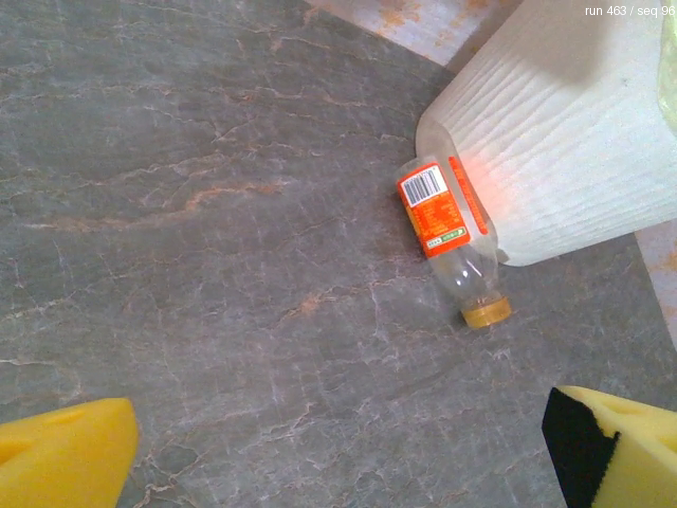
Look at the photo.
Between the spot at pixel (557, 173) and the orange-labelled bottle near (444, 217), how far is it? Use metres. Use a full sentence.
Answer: A straight line from the orange-labelled bottle near (444, 217) to the spot at pixel (557, 173) would be 0.091 m long.
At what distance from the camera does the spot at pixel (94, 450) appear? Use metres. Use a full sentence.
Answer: Looking through the camera, the spot at pixel (94, 450) is about 0.081 m away.
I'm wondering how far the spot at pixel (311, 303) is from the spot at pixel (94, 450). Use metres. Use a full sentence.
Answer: A string stretched from the spot at pixel (94, 450) to the spot at pixel (311, 303) would measure 0.238 m.
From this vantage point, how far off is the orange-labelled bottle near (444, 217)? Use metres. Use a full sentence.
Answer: By my estimate, the orange-labelled bottle near (444, 217) is 0.351 m from the camera.
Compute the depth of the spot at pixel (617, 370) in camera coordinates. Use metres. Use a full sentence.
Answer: Along the camera's viewing axis, the spot at pixel (617, 370) is 0.482 m out.
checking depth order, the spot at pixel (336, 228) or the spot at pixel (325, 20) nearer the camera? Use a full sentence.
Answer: Between the spot at pixel (336, 228) and the spot at pixel (325, 20), the one closer to the camera is the spot at pixel (336, 228).
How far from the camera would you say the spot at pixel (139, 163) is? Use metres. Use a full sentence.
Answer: The spot at pixel (139, 163) has a depth from the camera of 0.291 m.
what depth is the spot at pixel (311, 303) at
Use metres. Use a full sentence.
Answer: From where the picture was taken, the spot at pixel (311, 303) is about 0.318 m away.
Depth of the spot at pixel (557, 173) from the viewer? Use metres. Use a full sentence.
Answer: From the viewpoint of this photo, the spot at pixel (557, 173) is 0.318 m away.
